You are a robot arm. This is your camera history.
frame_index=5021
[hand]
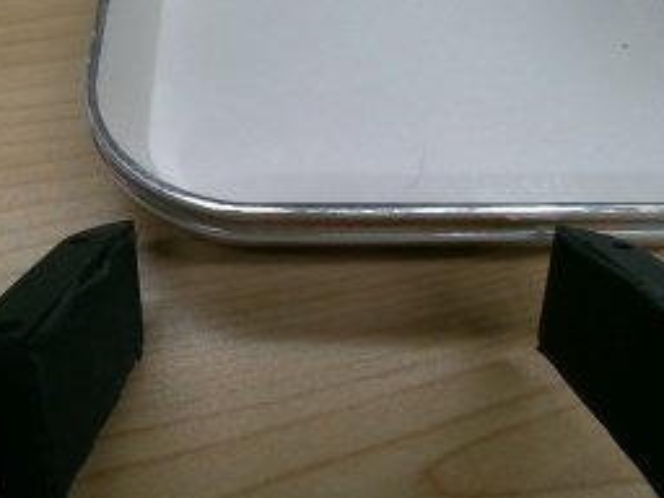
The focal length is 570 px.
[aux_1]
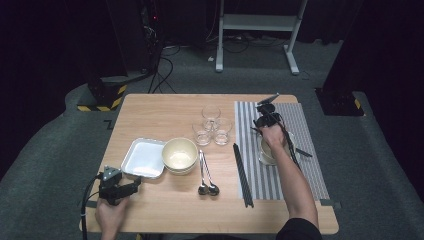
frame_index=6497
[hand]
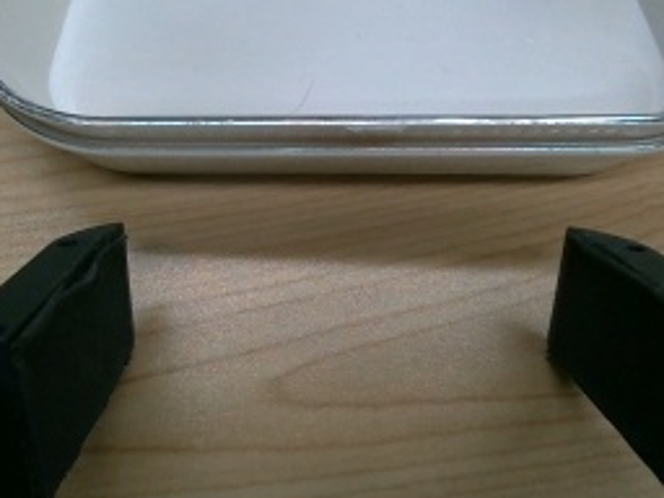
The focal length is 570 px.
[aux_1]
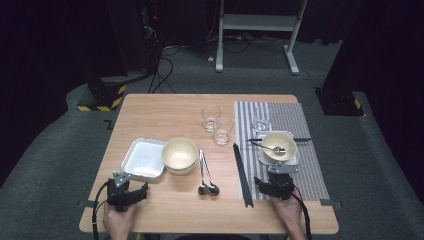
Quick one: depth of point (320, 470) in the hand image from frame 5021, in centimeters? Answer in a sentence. The distance from the camera to point (320, 470) in the hand image from frame 5021 is 9.6 cm.
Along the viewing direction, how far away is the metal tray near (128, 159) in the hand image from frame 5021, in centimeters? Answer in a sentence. Along the camera's viewing axis, the metal tray near (128, 159) in the hand image from frame 5021 is 9.0 cm out.
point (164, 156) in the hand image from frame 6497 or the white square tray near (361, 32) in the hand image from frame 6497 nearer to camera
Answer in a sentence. When point (164, 156) in the hand image from frame 6497 and the white square tray near (361, 32) in the hand image from frame 6497 are compared by distance to the camera, the closer is point (164, 156) in the hand image from frame 6497.
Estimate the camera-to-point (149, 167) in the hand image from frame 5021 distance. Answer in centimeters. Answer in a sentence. The range from the camera to point (149, 167) in the hand image from frame 5021 is 11.0 cm.
